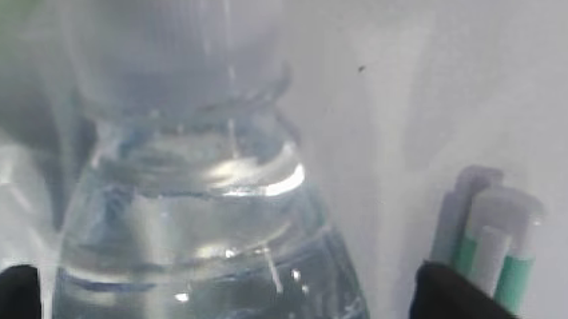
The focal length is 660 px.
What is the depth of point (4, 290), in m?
0.105
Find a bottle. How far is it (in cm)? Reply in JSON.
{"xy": [207, 198], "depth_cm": 12.5}
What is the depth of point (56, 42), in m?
0.122
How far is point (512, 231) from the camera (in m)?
0.146
